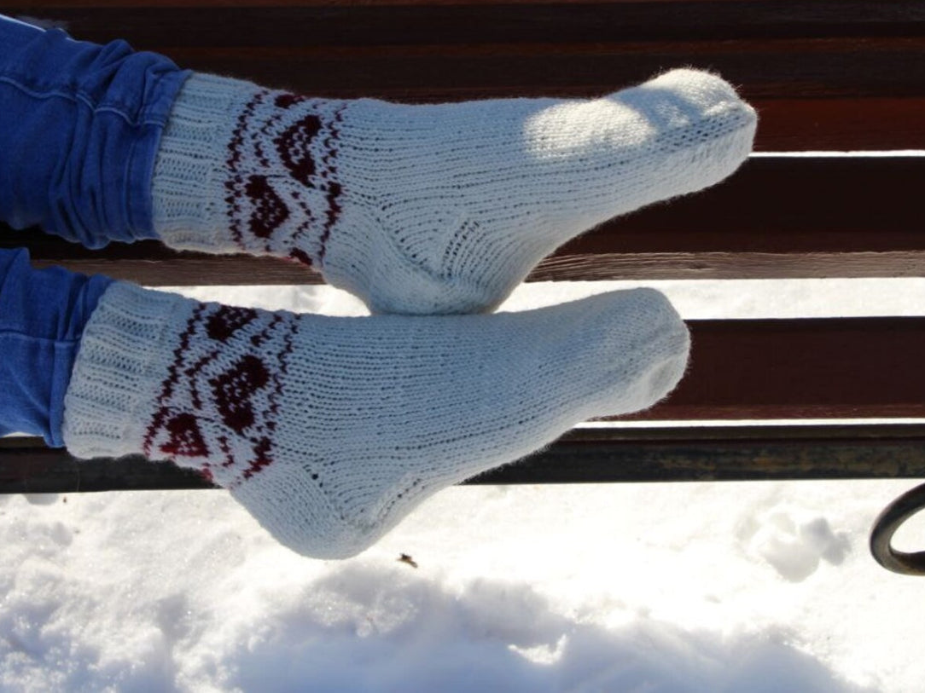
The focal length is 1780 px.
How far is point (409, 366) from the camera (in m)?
0.933
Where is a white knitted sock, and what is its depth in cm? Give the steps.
Pixel: (353, 396)
Edges: (67, 416), (679, 377)
Size in the image = √((679 − 67)² + (416 − 377)²) = 613 px
Physical size ≈ 32.0 cm
Distance = focal length × physical size ÷ size in the image = 1780 × 32.0 ÷ 613 = 92.9 cm
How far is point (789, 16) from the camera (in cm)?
103.2
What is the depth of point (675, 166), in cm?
90.1
